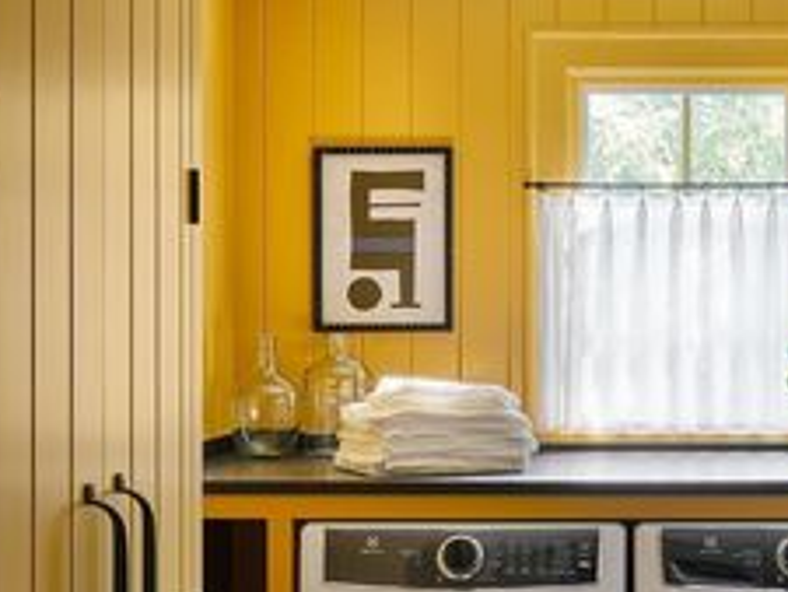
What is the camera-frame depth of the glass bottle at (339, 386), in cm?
443.8
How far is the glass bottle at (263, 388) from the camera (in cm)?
435.2
